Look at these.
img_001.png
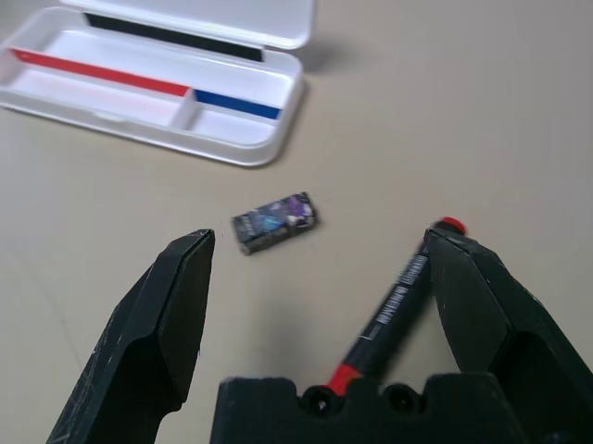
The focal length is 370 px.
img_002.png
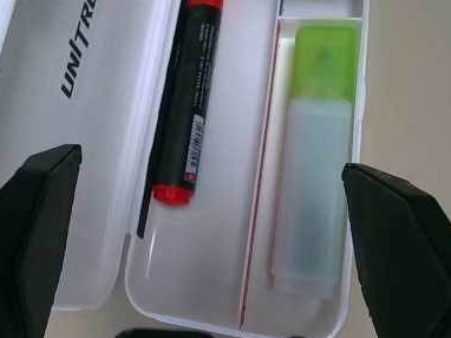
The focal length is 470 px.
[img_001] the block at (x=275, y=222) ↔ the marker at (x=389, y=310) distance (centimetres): 6.8
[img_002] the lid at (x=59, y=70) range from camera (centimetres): 16.6
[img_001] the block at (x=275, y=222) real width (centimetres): 2.1
